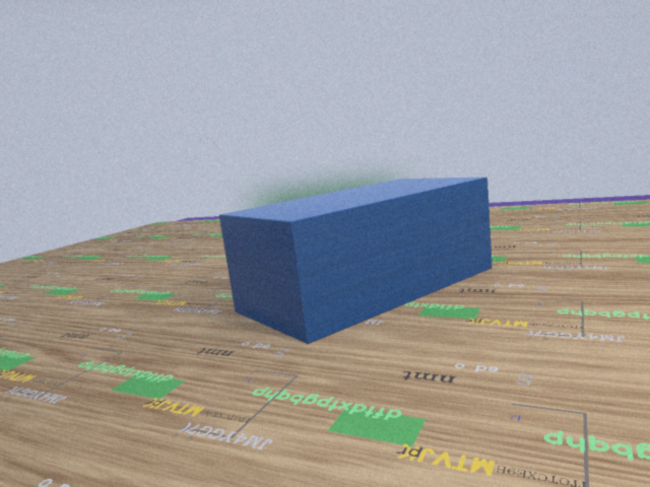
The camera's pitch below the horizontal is 12°.
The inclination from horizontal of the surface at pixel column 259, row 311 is 90°.
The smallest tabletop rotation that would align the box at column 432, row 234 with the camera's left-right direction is 37°.
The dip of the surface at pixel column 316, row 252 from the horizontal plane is 90°.
